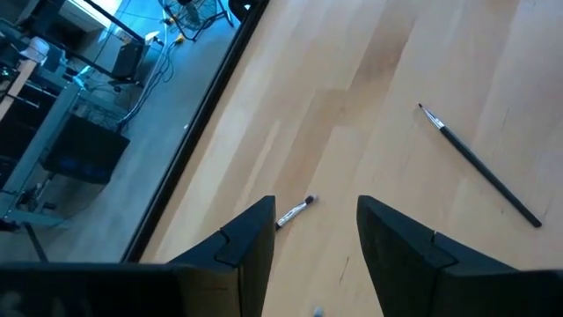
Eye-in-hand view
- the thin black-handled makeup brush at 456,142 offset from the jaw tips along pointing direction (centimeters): 15
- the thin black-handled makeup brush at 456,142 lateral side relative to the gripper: right
